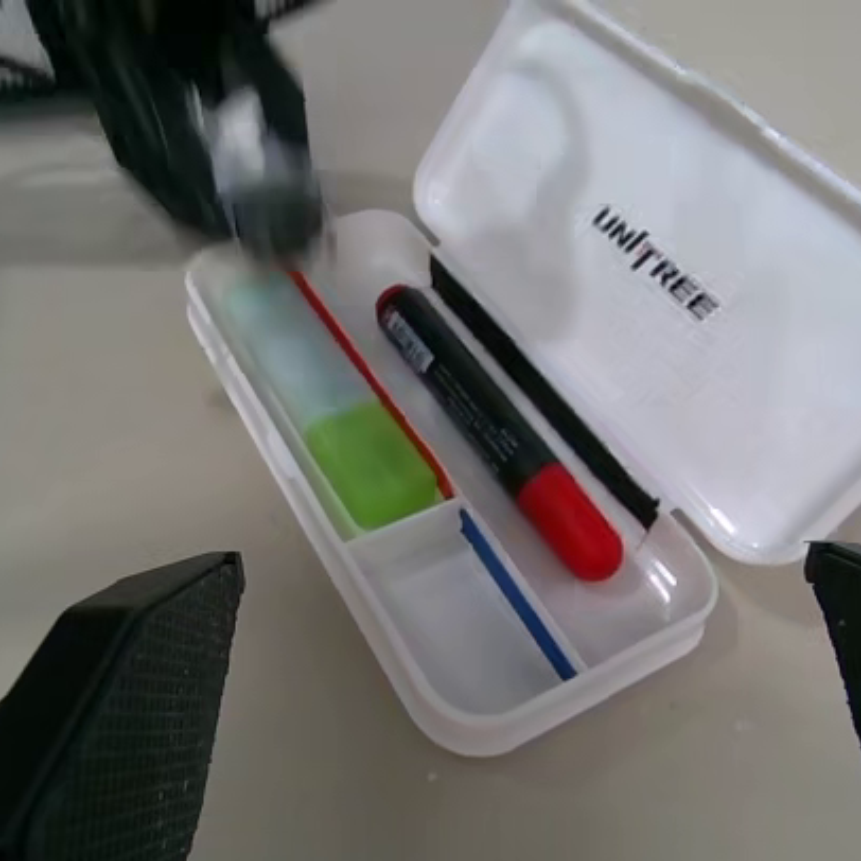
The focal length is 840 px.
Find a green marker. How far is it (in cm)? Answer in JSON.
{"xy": [372, 465], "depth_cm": 24.2}
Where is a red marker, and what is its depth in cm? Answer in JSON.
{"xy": [522, 461], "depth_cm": 24.7}
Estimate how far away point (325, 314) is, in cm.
28.1
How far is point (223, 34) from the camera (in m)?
0.184
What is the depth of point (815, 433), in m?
0.235
